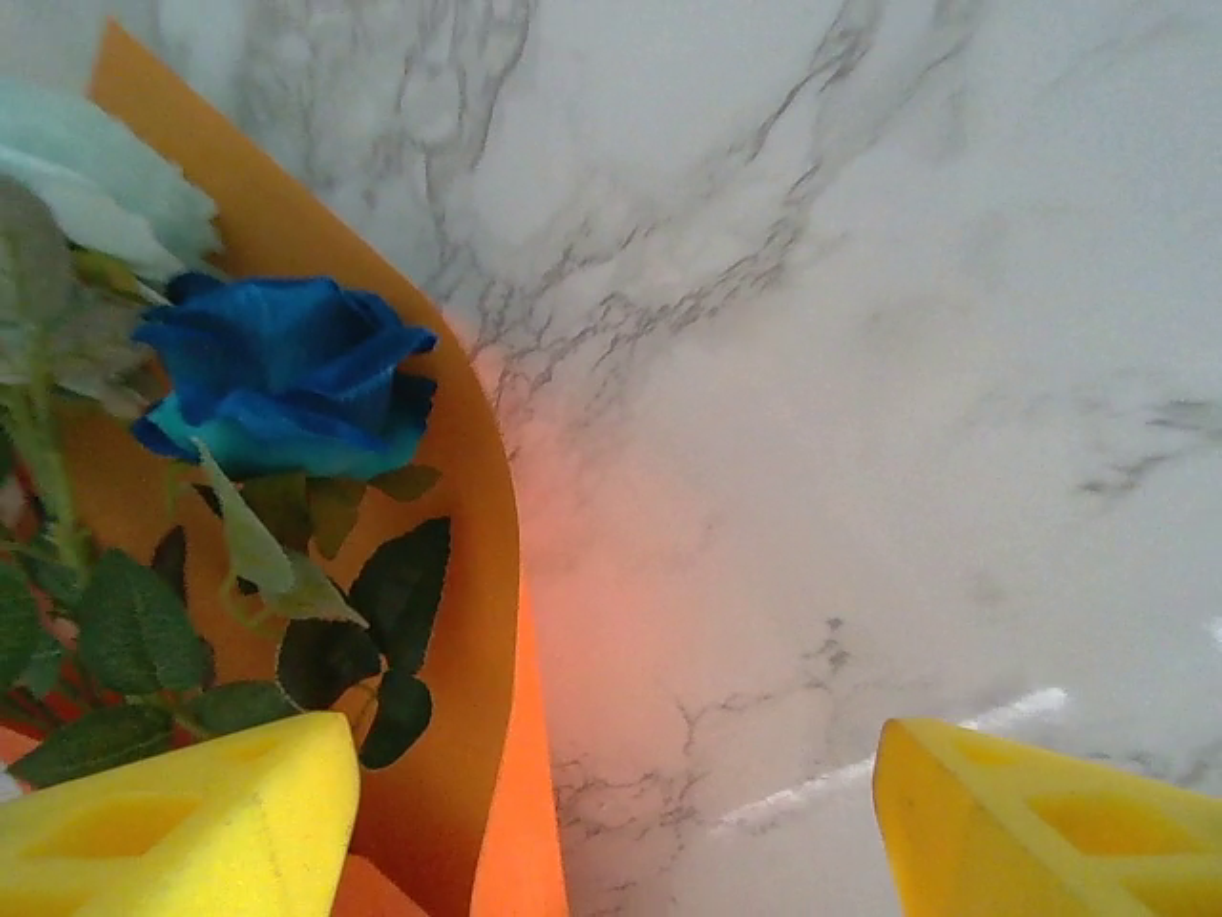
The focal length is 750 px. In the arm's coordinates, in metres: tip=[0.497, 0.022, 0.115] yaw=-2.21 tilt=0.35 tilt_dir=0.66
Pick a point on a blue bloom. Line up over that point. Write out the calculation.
Blue bloom: at (289, 365)
Spot straight below the gripper: (758, 480)
Gap right in the image ~ -0.090 m
Gap up in the image ~ 0.033 m
Image right, in the arm's axes = (cos(yaw), sin(yaw)) = (cos(-2.21), sin(-2.21)) = (-0.597, -0.803)
Image up, in the arm's axes = (-sin(yaw), cos(yaw)) = (0.803, -0.597)
Move = gap right * image right + gap up * image up = -0.090 * (-0.597, -0.803) + 0.033 * (0.803, -0.597) = (0.080, 0.053) m
New position = tip + move = (0.497, 0.022) + (0.080, 0.053) = (0.577, 0.075) m
Length of the move = sqrt(0.080**2 + 0.053**2) = 0.096 m
Lined up before the move (within 0.02 m)? 0.096 >= 0.02, so no
